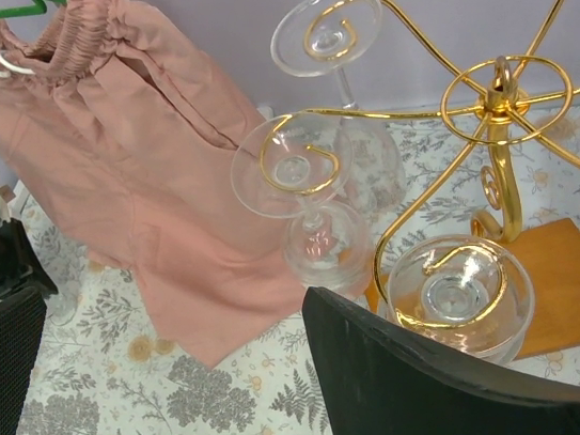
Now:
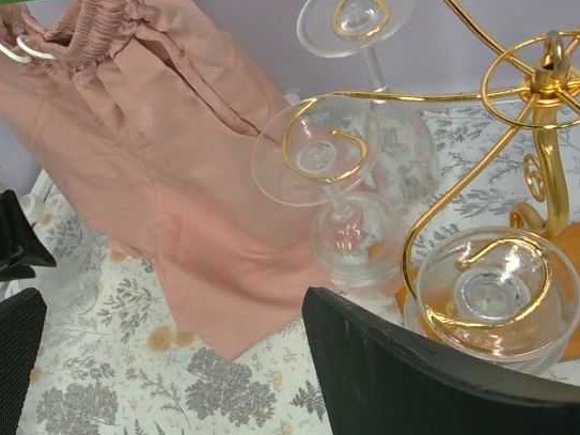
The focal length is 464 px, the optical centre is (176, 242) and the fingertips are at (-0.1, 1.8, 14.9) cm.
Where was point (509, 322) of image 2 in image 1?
[470, 322]
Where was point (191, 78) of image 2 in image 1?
[170, 94]
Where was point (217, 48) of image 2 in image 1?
[196, 66]
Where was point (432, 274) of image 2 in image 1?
[401, 279]
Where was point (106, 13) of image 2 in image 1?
[87, 32]
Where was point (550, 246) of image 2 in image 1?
[504, 252]
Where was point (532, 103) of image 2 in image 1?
[486, 120]
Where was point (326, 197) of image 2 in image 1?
[302, 209]
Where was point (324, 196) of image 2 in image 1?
[299, 207]
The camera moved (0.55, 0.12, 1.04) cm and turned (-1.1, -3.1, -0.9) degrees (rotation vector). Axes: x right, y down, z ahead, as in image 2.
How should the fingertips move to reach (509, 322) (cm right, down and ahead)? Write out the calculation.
Same point in image 1: (470, 322)
Lens distortion: small
With the camera's turn undone = (470, 322) rotated by (1.1, 3.1, 0.9) degrees = (504, 321)
Disparity in x = 504 − 509 = -5 px, too small to triangulate
Estimated depth ≈ 17.7 cm
Right of the camera ≈ 12.9 cm
Down from the camera ≈ 3.1 cm
Offset = (right, down, depth) − fingertips = (12.9, 3.1, 17.7) − (-0.1, 1.8, 14.9) = (13.0, 1.3, 2.8) cm
Is that point where the fingertips would close? no
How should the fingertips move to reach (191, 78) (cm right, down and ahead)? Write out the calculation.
Same point in image 1: (170, 94)
Lens distortion: small
With the camera's turn undone = (170, 94) rotated by (1.1, 3.1, 0.9) degrees = (198, 84)
Disparity in x = 198 − 191 = 7 px, too small to triangulate
Estimated depth ≈ 33.9 cm
Right of the camera = (x − centre x) × depth ÷ focal length = (191 − 176) × 33.9 ÷ 464 = 1.1 cm
Down from the camera = (y − centre y) × depth ÷ focal length = (78 − 242) × 33.9 ÷ 464 = -12.0 cm
Offset = (right, down, depth) − fingertips = (1.1, -12.0, 33.9) − (-0.1, 1.8, 14.9) = (1.2, -13.8, 19.0) cm
Is that point where the fingertips would close? no
